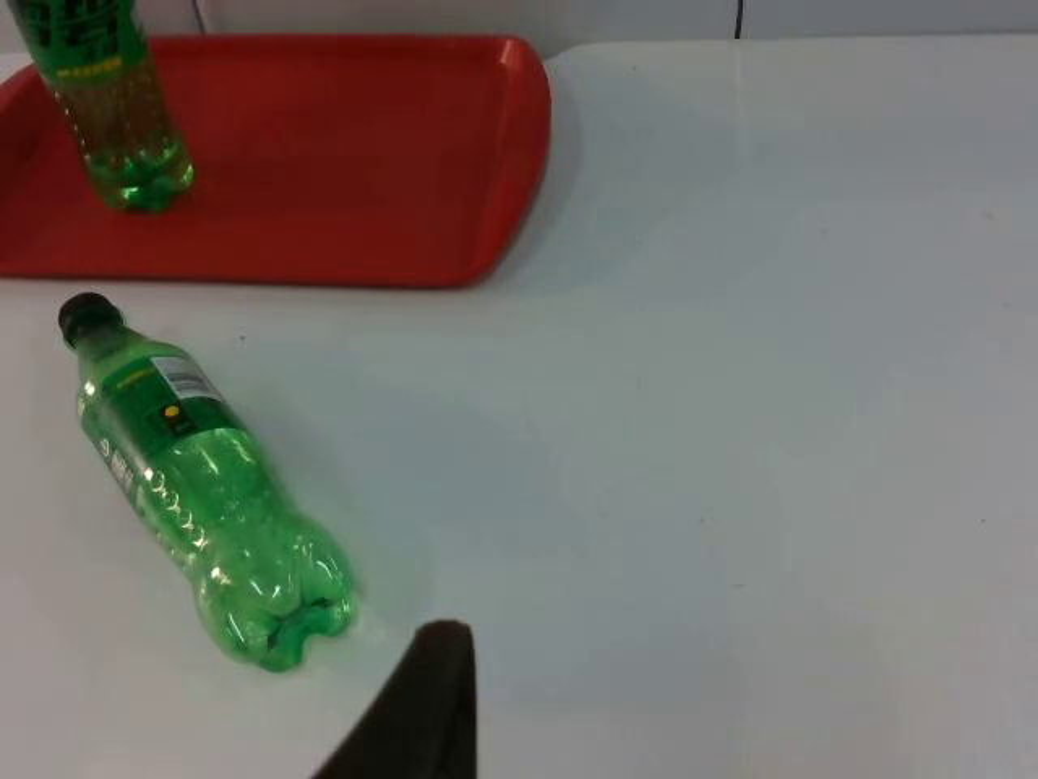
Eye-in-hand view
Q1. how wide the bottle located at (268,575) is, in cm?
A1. About 5.7 centimeters.

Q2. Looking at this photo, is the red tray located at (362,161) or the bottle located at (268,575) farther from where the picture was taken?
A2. The red tray.

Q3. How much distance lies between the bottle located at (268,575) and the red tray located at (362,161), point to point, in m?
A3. About 0.342 meters.

